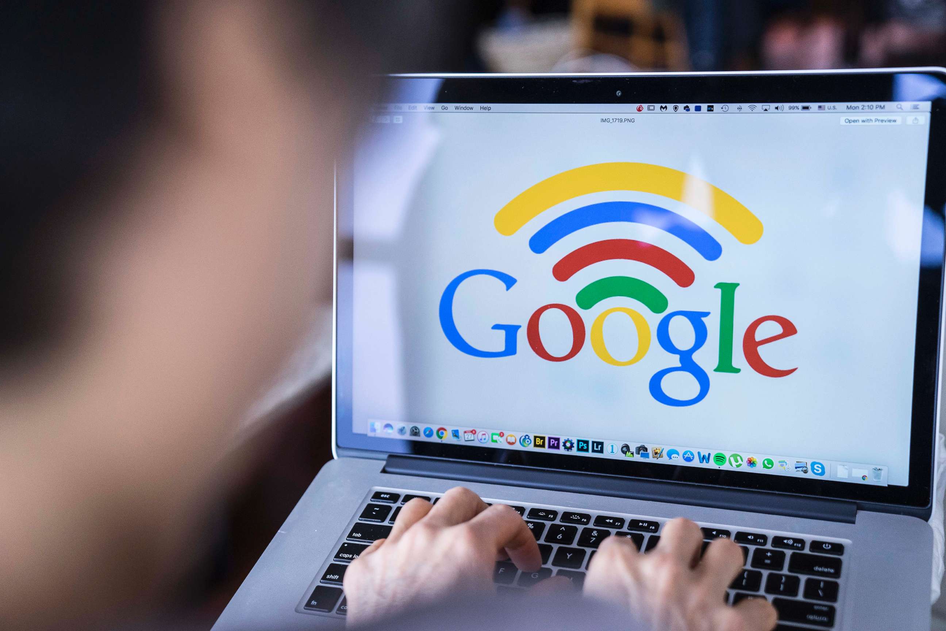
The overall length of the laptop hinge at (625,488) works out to 280 millimetres.
